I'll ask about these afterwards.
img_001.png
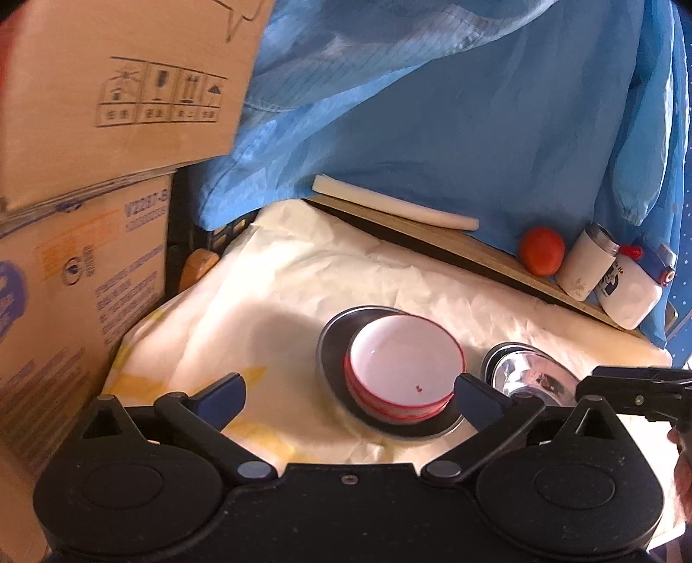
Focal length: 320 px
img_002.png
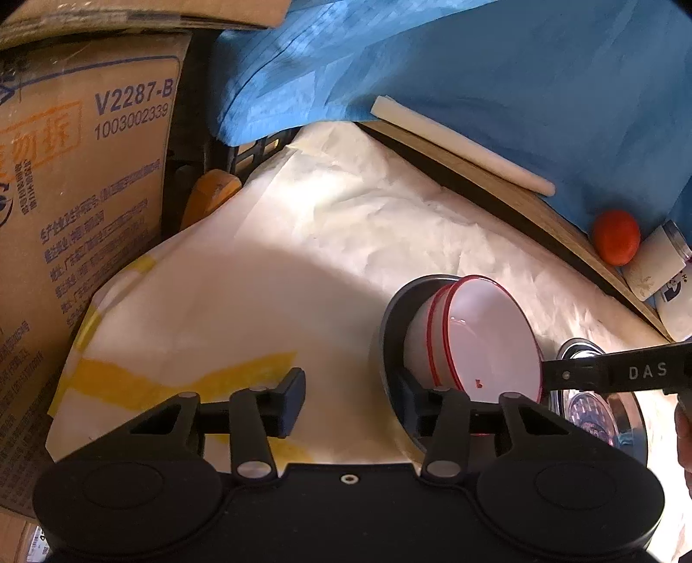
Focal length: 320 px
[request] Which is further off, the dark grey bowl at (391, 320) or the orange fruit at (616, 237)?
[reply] the orange fruit
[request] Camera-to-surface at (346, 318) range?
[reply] 20.7 centimetres
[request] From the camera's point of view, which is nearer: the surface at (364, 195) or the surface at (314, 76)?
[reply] the surface at (314, 76)
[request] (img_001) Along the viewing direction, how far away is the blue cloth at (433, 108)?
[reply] 34.9 centimetres
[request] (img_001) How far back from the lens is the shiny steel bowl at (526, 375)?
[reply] 31.6 centimetres
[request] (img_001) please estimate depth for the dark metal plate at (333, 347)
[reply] 23.4 centimetres
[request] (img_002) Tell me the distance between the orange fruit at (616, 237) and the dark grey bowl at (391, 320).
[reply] 33.4 centimetres
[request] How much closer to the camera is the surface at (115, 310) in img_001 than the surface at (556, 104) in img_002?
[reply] 7.5 centimetres
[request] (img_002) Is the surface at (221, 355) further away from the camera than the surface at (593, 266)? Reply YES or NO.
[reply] NO
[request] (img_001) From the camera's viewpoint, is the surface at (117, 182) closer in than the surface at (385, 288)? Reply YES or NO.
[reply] YES
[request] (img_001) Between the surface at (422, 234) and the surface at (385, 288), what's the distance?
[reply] 8.6 centimetres
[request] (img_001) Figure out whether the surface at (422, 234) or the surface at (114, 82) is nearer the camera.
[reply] the surface at (114, 82)
